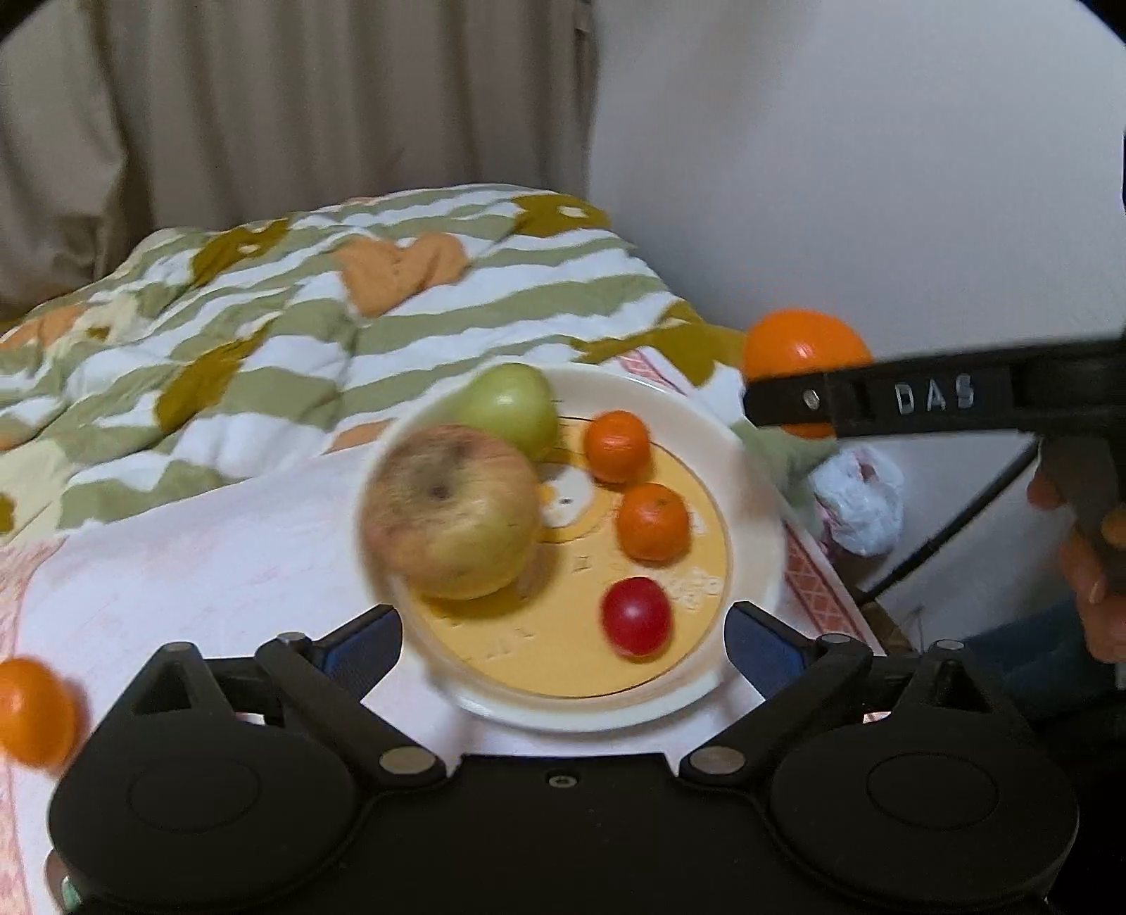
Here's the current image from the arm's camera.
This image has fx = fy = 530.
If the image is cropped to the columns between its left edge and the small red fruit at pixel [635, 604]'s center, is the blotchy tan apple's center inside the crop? Yes
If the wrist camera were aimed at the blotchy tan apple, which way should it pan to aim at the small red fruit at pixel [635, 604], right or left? Right
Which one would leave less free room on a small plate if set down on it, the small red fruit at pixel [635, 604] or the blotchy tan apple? The blotchy tan apple
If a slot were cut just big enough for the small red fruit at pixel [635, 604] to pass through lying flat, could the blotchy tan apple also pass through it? No
